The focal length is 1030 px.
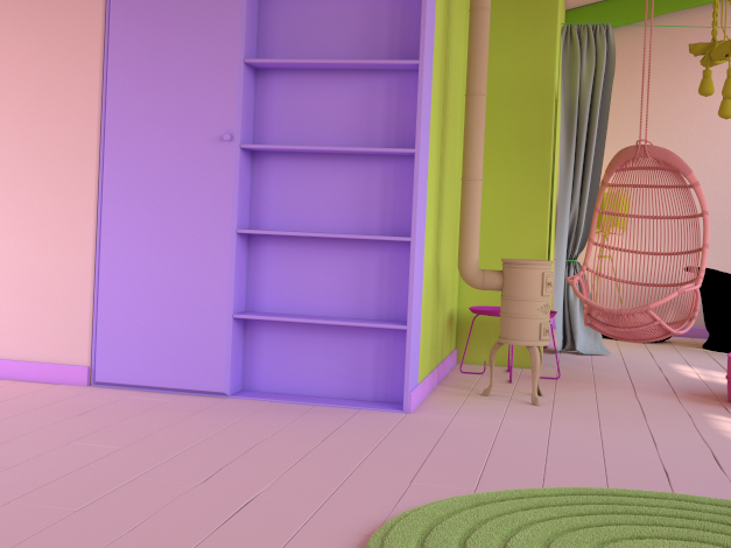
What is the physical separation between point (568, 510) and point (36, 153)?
3785mm

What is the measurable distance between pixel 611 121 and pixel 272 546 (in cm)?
822

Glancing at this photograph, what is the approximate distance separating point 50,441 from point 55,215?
1.84 meters

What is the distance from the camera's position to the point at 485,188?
24.9 ft

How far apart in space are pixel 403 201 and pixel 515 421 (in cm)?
133

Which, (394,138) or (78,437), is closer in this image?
(78,437)

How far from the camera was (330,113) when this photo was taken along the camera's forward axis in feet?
19.0

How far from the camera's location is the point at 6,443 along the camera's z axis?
437cm

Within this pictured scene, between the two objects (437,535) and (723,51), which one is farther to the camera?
(723,51)

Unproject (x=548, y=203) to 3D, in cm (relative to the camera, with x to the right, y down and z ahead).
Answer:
(132, -51, 750)

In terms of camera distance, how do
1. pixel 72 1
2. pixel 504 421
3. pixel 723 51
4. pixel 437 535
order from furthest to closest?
pixel 723 51, pixel 72 1, pixel 504 421, pixel 437 535

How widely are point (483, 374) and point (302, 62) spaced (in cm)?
267

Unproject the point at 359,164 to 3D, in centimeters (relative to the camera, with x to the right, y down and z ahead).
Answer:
(-3, -61, 577)

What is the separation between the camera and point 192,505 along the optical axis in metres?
3.59

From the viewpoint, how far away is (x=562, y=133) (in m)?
8.77

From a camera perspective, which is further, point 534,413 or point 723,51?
point 723,51

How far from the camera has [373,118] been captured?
575 centimetres

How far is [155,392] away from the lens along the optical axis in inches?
228

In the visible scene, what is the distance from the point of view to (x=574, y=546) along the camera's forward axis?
125 inches

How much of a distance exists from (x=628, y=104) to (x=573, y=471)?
685 cm

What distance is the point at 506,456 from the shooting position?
4.63 m

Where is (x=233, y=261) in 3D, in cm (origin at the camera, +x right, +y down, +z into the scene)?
(-73, -7, 570)

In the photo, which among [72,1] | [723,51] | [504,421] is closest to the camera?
[504,421]
